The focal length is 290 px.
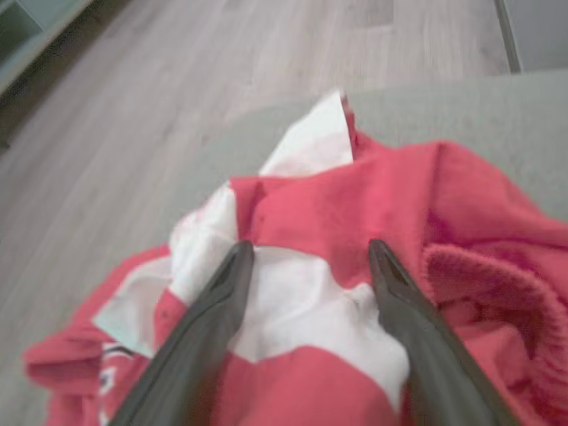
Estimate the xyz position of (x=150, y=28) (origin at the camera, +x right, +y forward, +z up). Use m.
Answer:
(-0.646, 1.473, 0.897)

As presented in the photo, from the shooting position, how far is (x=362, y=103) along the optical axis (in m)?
0.234

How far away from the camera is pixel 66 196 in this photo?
0.995 meters

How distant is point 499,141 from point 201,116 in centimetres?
92.3

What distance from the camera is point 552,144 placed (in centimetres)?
15.2

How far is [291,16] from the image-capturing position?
1.106 m

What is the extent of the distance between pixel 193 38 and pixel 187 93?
38.9 cm

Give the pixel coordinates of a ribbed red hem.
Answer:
(487, 274)

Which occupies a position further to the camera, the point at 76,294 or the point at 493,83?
the point at 76,294

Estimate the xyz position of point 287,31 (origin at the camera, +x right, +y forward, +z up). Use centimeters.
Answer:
(1.6, 105.8, 65.2)

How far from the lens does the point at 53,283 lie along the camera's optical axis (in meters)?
0.812

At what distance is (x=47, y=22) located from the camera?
138.0 centimetres

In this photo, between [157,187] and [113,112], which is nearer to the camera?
[157,187]

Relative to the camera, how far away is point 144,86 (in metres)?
1.188

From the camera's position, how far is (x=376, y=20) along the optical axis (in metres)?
0.927

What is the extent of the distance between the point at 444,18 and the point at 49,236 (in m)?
1.368

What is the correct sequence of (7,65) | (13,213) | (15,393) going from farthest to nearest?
(7,65)
(13,213)
(15,393)

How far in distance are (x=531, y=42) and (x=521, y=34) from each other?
5.0 cm
